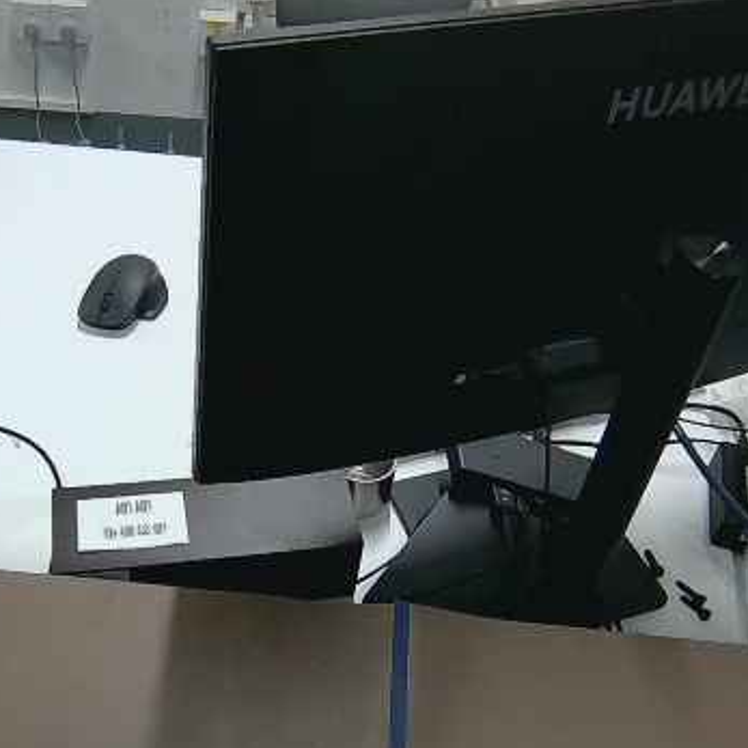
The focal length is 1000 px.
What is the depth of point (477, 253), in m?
0.57
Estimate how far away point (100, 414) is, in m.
0.91
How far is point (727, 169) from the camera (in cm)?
58.8
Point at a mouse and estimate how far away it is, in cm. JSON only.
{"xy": [126, 294], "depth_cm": 97.7}
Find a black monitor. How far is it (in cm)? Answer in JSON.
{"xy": [475, 212], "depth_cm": 54.9}
